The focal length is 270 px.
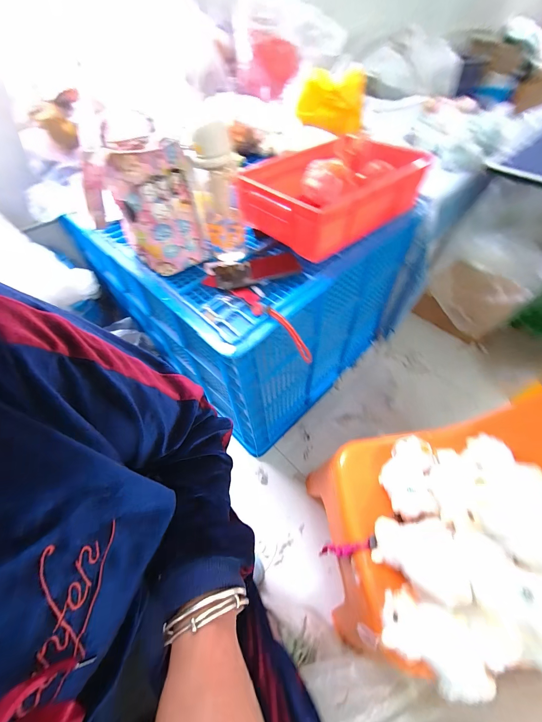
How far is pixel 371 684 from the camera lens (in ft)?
1.514

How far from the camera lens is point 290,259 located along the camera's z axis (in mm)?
558

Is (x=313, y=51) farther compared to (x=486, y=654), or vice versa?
(x=313, y=51)

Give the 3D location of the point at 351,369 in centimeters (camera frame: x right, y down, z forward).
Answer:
(29.1, 3.3, 100.4)

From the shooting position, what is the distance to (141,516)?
21.8 centimetres

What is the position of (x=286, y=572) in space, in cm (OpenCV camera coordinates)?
(3.7, 52.6, 67.2)

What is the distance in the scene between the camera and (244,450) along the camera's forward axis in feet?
2.797

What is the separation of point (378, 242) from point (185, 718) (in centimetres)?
69.7

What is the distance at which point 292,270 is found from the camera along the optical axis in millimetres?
548

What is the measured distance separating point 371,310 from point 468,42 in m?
2.199

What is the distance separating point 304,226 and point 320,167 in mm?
239

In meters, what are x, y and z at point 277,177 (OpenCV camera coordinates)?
(0.013, -0.410, 0.611)

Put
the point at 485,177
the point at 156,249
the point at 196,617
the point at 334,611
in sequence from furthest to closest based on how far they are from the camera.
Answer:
the point at 485,177, the point at 334,611, the point at 156,249, the point at 196,617

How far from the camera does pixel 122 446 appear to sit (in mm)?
219

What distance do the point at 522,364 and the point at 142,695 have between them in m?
1.239

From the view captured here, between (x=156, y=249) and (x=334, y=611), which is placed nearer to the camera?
(x=156, y=249)

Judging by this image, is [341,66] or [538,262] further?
[341,66]

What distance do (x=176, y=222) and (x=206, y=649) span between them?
569 millimetres

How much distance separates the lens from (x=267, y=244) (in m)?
0.614

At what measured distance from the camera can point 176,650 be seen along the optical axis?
183 mm

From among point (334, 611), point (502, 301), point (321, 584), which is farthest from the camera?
point (502, 301)

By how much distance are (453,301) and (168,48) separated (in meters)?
1.130

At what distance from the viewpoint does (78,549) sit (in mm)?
174
